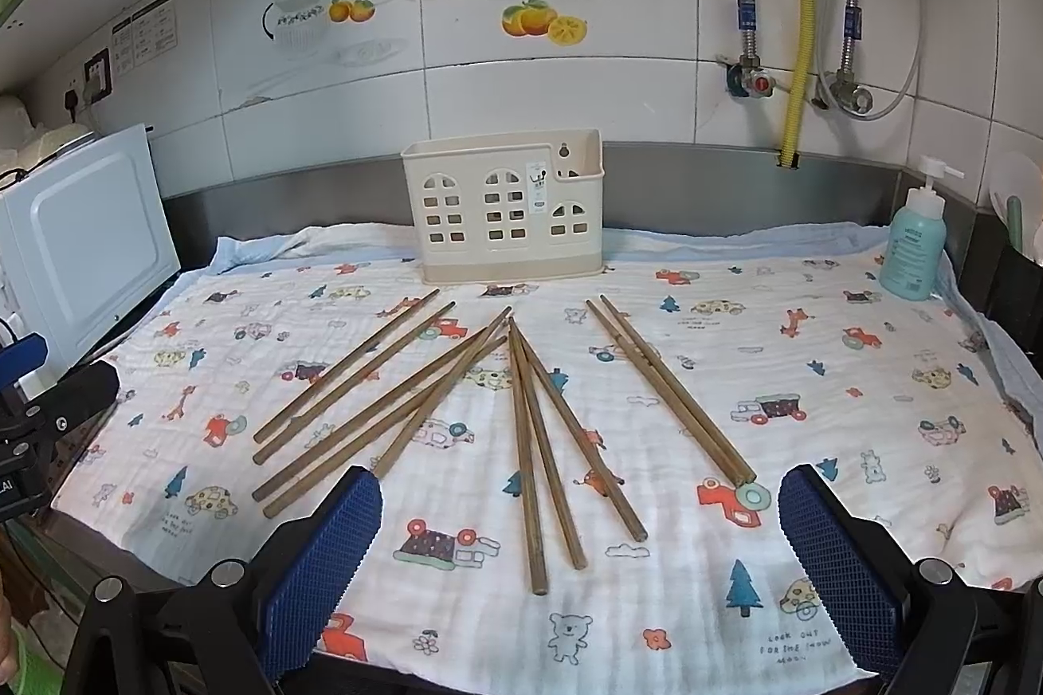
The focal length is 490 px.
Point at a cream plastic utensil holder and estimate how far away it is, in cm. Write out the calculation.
Pixel: (509, 205)
Endpoints: (413, 214), (602, 200)
Span in pixels = sqrt((602 - 413)^2 + (214 - 200)^2) = 190 px
True span ≈ 18.9 cm
Distance = focal length * true span / span in pixels = 490 * 18.9 / 190 = 48.7 cm
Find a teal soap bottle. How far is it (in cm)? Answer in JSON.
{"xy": [911, 245], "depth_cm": 43.9}
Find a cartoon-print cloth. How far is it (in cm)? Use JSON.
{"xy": [856, 396], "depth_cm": 33.1}
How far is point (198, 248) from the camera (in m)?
0.611
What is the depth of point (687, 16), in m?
0.483
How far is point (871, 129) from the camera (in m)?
0.541
